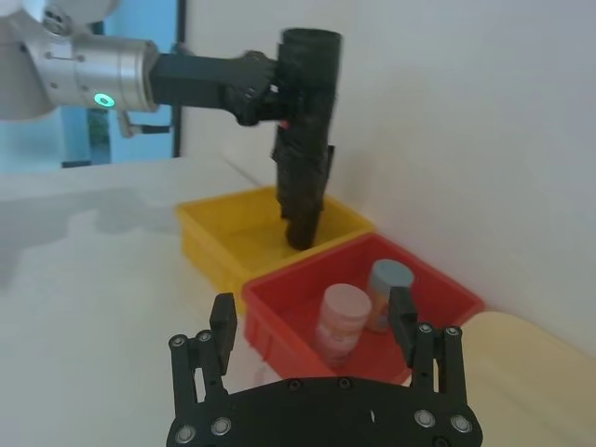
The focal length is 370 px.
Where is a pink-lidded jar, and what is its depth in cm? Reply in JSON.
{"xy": [346, 306], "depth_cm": 36.1}
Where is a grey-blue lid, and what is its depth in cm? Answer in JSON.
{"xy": [389, 274], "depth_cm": 42.2}
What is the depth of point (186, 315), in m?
0.421
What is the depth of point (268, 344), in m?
0.363
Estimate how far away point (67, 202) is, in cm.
55.7
